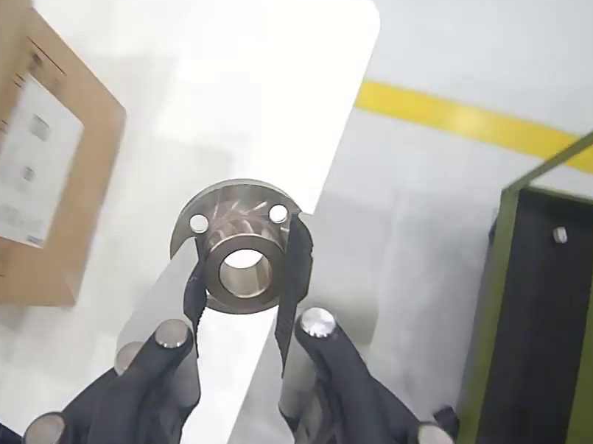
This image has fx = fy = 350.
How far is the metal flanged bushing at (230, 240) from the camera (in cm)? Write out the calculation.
Physical size ≈ 5.1 cm
Edge pixels: (215, 309), (245, 179)
Size in pixels = sqrt((245 - 215)^2 + (309 - 179)^2) = 133 px
Depth = focal length * physical size / size in pixels = 350 * 5.1 / 133 = 13.4 cm
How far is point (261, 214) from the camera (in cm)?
13.0
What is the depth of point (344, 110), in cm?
36.6
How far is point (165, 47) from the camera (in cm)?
41.5
